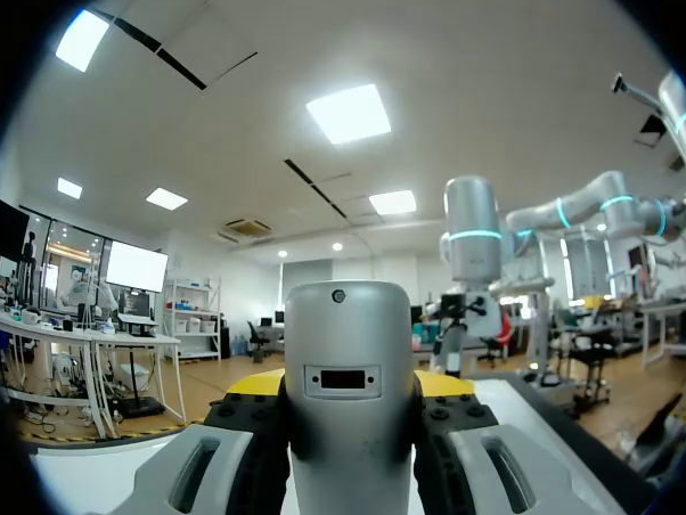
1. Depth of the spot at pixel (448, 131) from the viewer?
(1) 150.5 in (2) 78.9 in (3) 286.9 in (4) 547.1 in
2
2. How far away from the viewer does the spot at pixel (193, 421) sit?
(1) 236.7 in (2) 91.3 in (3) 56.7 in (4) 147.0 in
3
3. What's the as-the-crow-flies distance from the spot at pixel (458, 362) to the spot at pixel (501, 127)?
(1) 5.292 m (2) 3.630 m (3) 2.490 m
3
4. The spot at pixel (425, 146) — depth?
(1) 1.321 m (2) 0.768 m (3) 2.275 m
3
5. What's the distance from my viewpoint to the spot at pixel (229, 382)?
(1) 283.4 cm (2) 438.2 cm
1
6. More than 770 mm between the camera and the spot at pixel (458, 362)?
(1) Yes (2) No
2
